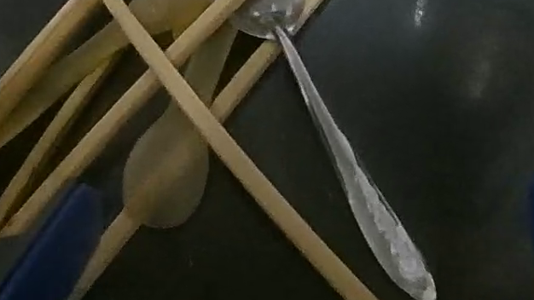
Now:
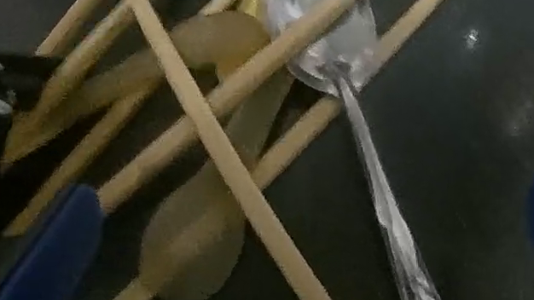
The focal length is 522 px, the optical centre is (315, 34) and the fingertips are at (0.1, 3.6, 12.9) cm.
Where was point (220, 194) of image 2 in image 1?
[184, 129]
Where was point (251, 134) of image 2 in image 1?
[204, 80]
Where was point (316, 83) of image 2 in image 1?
[256, 31]
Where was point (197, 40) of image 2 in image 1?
[153, 9]
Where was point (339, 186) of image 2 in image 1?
[286, 116]
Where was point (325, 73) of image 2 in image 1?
[262, 22]
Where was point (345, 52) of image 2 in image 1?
[278, 3]
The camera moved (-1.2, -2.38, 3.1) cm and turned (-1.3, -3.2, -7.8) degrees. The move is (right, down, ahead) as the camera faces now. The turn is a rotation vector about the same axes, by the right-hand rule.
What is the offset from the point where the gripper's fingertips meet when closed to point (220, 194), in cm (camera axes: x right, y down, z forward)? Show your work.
In image 1: (184, 129)
Lens distortion: small
Without the rotation = (184, 129) rotated by (1.3, 3.2, 7.8) degrees = (204, 99)
Parallax in y = 99 - 194 = -95 px
Pixels from centre = 99 - 34 = 65 px
Depth = (focal length * move down - pixels from centre * move ahead) / parallax = (522 * (-2.38) - 65 * 3.1) / (-95) = (-1242.36 - 201.5) / (-95) = -1443.86 / (-95) = 15.2 cm
Right of the camera ≈ -2.9 cm
Down from the camera ≈ 4.9 cm
From the fingertips = (right, down, depth) - fingertips = (-2.9, 4.9, 15.2) - (0.1, 3.6, 12.9) = (-3.0, 1.3, 2.3) cm
Between the fingers? no
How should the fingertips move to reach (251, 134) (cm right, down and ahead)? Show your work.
In image 1: (204, 80)
Lens distortion: small
Without the rotation = (204, 80) rotated by (1.3, 3.2, 7.8) degrees = (230, 54)
Parallax in y = 54 - 134 = -80 px
Pixels from centre = 54 - 34 = 20 px
Depth = (focal length * move down - pixels from centre * move ahead) / parallax = (522 * (-2.38) - 20 * 3.1) / (-80) = (-1242.36 - 62) / (-80) = -1304.36 / (-80) = 16.3 cm
Right of the camera = (x - centre x) * depth / focal length = (251 - 315) * 16.3 / 522 = -2.0 cm
Down from the camera = (y - centre y) * depth / focal length = (134 - 34) * 16.3 / 522 = 3.1 cm
From the fingertips = (right, down, depth) - fingertips = (-2.0, 3.1, 16.3) - (0.1, 3.6, 12.9) = (-2.1, -0.5, 3.4) cm
Between the fingers? no
